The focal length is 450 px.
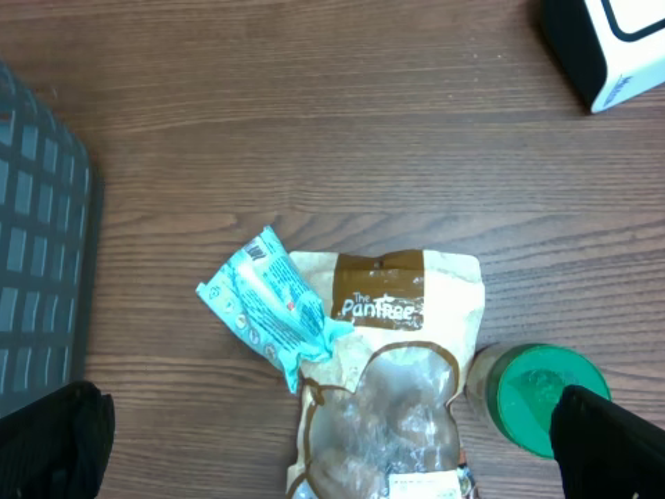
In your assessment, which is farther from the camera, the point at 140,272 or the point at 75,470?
the point at 140,272

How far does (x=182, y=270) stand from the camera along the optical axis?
0.38 meters

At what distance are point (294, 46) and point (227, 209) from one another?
0.17 meters

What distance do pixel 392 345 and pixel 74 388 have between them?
26.7 centimetres

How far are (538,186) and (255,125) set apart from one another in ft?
0.81

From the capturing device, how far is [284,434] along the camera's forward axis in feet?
1.15

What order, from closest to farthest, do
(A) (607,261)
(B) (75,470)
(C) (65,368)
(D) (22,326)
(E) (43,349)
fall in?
(B) (75,470), (D) (22,326), (E) (43,349), (C) (65,368), (A) (607,261)

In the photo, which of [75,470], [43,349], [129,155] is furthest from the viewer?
[129,155]

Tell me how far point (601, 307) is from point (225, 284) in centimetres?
29.4

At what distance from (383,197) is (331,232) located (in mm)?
52

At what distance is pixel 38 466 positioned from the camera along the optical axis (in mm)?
77

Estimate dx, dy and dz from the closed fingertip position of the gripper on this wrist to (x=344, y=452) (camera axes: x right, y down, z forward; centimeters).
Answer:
(1.2, 10.7, 21.7)

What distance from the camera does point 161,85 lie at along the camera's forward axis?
41.8 cm

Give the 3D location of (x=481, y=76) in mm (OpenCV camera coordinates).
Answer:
(131, -151, 398)

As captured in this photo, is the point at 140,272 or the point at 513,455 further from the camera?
the point at 140,272

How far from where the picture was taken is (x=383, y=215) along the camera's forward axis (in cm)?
37.9

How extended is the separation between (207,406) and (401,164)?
25.7cm

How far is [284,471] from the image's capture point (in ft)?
1.13

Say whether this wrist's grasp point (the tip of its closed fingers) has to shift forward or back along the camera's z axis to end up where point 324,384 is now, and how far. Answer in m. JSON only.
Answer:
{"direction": "forward", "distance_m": 0.230}

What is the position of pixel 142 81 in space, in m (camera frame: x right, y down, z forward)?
(-0.181, -0.160, 0.420)

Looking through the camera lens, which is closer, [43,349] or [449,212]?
[43,349]

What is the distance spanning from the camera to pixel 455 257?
35.5 cm

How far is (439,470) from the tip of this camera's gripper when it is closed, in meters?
0.25

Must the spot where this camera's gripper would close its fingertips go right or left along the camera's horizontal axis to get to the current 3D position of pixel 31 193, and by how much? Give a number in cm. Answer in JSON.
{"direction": "left", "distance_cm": 18.8}

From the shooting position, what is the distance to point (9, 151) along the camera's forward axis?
0.26 m

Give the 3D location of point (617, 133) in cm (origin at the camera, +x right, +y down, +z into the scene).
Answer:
(23.8, -9.7, 37.9)

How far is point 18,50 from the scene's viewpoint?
43.6 cm
